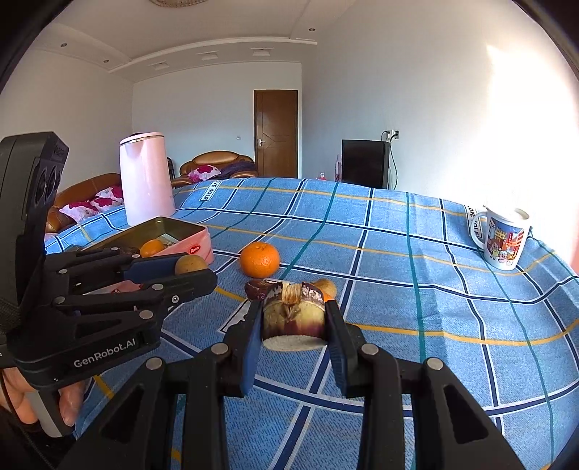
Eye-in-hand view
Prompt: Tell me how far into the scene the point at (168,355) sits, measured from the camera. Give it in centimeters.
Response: ~14.8 cm

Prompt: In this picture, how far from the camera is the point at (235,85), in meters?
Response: ~3.339 m

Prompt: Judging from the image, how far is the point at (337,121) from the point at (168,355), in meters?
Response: ~2.937 m

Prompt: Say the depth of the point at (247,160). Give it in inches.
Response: ~144.9 in

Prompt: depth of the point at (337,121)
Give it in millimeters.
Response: ~2443 mm

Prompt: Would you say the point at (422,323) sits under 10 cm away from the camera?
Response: no

